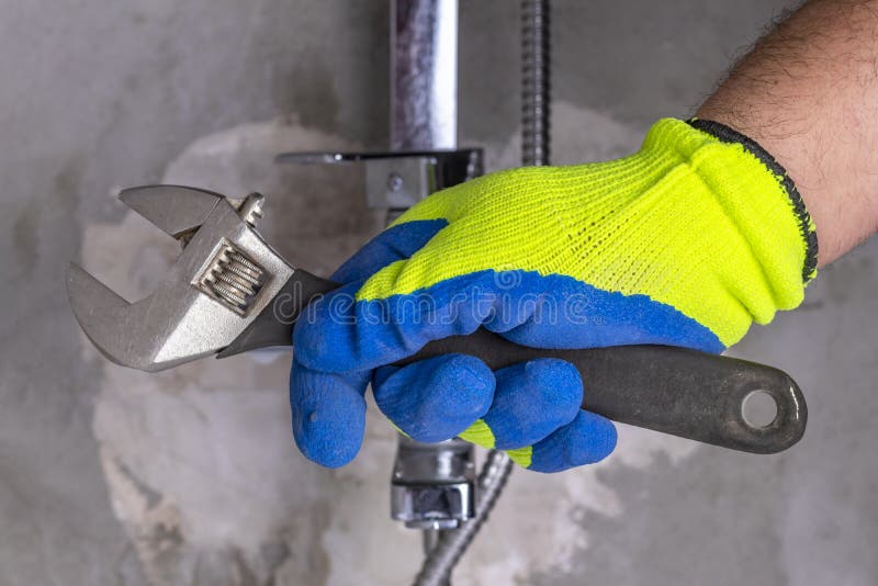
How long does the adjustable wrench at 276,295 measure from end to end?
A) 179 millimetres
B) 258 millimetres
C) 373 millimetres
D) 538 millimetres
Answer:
B)
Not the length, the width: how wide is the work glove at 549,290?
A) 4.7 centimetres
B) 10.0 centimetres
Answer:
B)
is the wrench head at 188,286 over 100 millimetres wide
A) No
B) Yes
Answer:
A)
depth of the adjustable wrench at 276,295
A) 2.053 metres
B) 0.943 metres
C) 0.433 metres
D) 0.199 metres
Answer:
C)
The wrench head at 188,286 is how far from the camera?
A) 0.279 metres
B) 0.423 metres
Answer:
B)
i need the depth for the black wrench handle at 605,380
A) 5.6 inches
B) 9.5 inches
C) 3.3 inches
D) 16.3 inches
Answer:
D)
